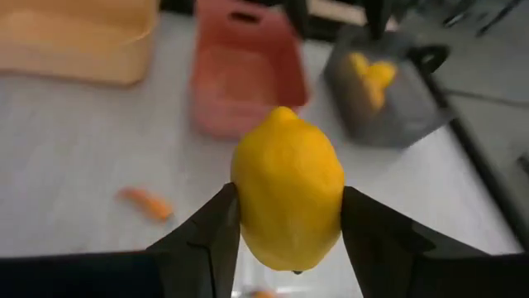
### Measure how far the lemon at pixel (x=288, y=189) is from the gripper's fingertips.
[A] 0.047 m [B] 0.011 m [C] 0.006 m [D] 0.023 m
[D]

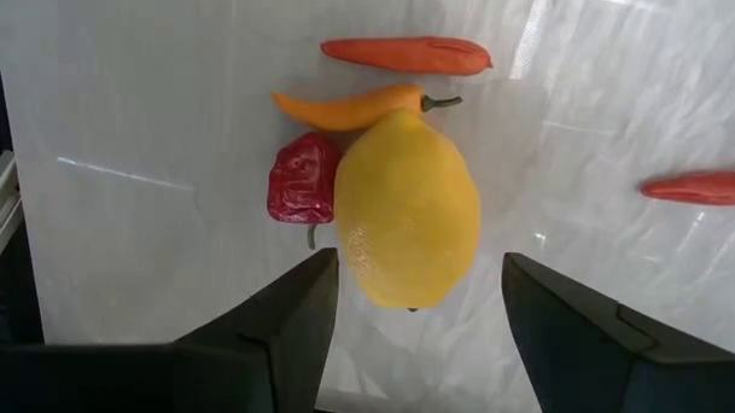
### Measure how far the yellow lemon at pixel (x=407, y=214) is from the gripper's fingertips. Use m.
0.015 m

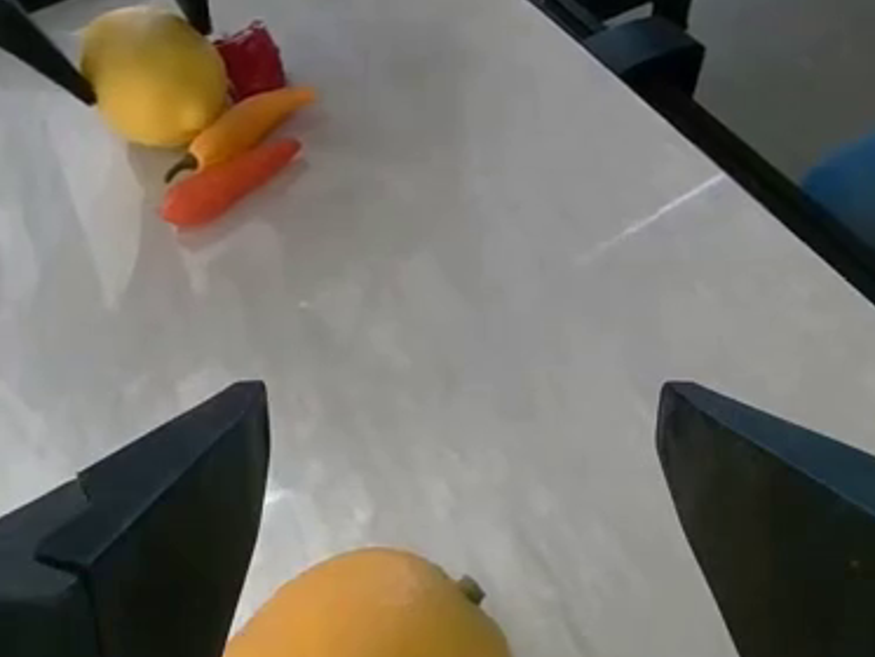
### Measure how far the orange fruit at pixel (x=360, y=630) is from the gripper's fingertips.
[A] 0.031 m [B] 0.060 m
[B]

